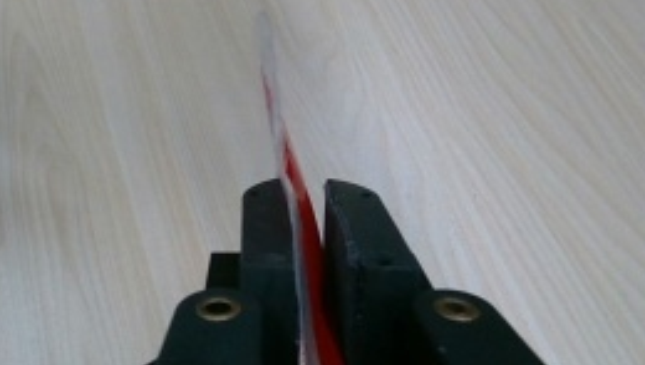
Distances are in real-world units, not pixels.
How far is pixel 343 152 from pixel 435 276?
0.08 meters

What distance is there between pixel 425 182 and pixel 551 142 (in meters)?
0.09

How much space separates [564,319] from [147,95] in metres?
0.26

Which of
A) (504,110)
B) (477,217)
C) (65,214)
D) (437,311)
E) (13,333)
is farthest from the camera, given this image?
(504,110)

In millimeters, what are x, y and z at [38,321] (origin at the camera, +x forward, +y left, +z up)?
(244, 136, -67)

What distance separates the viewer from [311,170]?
0.30 m

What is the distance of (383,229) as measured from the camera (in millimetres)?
88

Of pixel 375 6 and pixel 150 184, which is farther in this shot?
pixel 375 6

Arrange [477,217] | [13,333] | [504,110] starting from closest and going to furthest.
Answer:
[13,333]
[477,217]
[504,110]

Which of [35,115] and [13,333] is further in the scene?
[35,115]

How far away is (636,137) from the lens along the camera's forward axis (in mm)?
349

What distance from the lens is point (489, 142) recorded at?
32.9cm

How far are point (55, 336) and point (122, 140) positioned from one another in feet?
0.36

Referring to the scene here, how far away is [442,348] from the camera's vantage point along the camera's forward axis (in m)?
0.06

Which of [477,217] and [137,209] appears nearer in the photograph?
[137,209]

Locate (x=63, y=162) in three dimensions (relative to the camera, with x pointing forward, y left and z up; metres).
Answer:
(0.278, 0.141, 0.011)

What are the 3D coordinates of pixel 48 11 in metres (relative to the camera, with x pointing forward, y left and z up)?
(0.316, 0.169, 0.106)

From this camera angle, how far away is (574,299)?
0.977 feet

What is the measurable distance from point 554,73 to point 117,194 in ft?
0.91

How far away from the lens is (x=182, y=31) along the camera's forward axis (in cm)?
32.6

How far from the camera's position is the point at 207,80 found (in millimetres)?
315

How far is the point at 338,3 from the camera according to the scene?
1.165 feet

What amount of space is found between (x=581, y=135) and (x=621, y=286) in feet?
0.30
